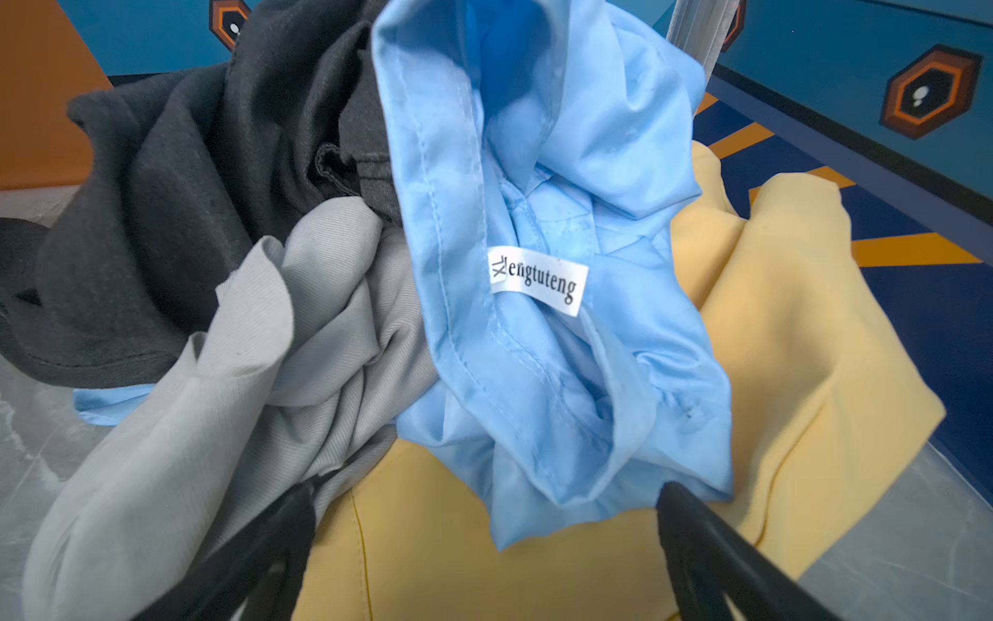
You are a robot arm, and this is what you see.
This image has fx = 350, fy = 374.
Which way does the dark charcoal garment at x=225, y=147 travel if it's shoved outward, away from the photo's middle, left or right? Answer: left
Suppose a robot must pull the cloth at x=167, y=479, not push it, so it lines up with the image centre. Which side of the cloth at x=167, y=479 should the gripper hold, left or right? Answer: right
